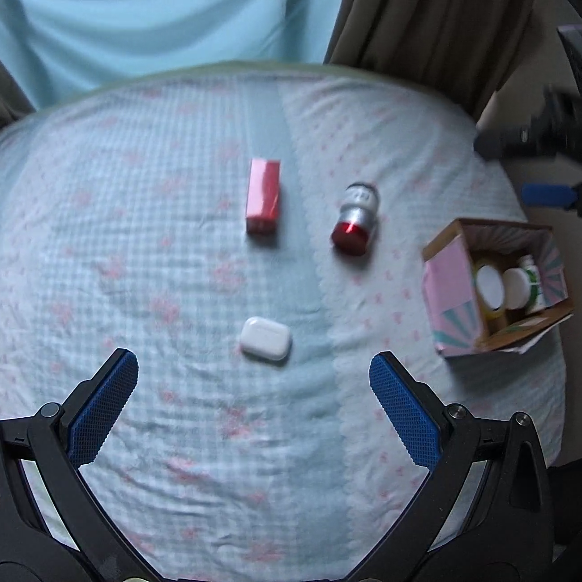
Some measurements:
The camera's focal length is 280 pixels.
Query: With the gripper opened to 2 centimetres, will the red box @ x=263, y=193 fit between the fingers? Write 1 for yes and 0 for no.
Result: 0
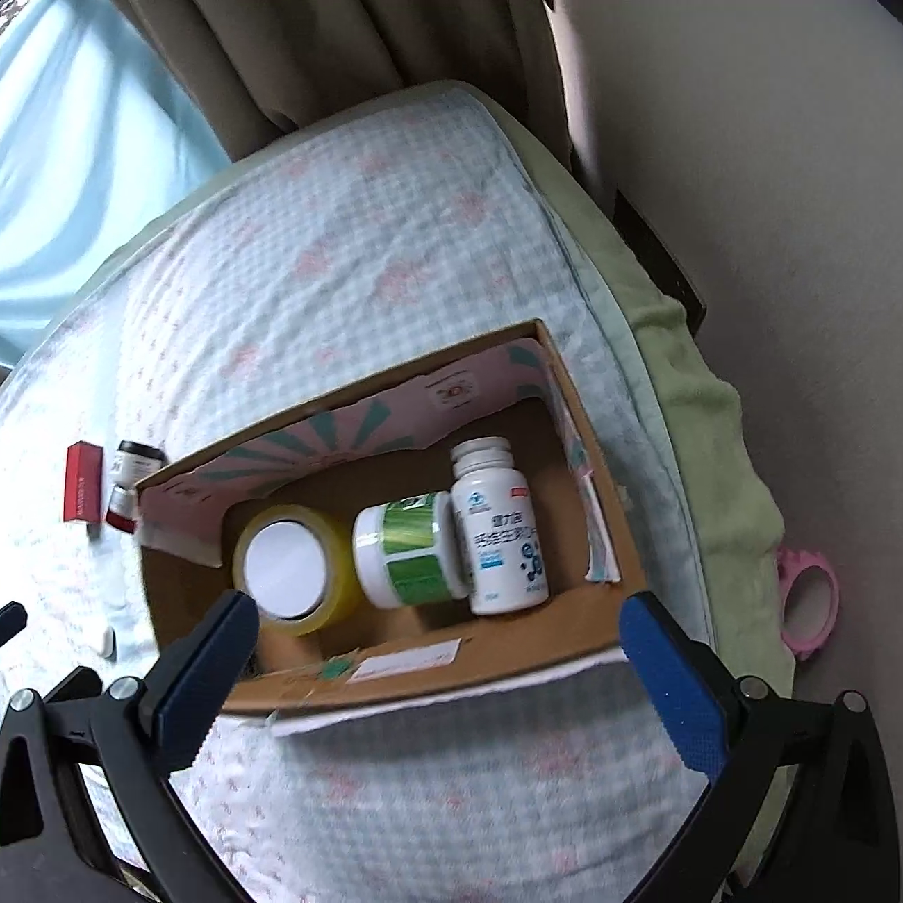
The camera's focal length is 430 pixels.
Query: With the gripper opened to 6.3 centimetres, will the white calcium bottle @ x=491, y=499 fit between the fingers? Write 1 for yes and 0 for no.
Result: 1
